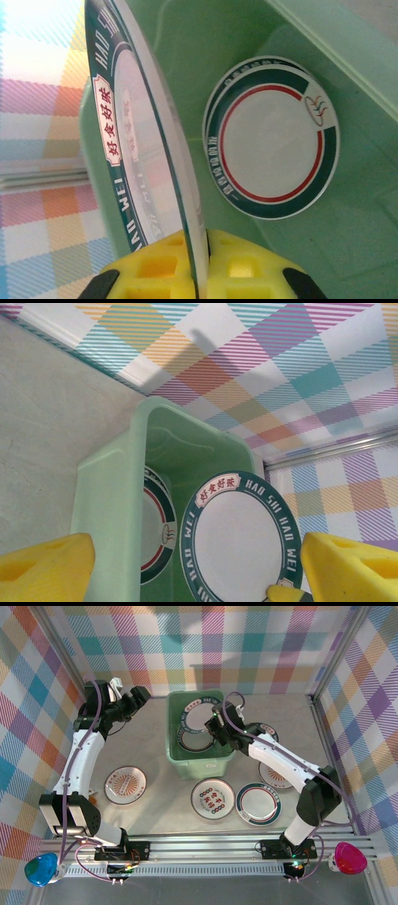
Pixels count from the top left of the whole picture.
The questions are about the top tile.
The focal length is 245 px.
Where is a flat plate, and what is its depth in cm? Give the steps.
Position in the image: (271, 138)
Endpoints: (251, 59), (292, 215)
Span in pixels = √((292 - 251)² + (215 - 59)²) = 161 px
Actual span ≈ 19.1 cm
Distance from the camera = focal length · actual span / span in pixels = 245 · 19.1 / 161 = 29.1 cm
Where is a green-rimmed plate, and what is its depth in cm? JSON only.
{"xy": [127, 155], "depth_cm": 19.0}
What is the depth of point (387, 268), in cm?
22.8
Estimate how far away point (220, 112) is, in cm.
34.4
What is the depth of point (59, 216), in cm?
67.0
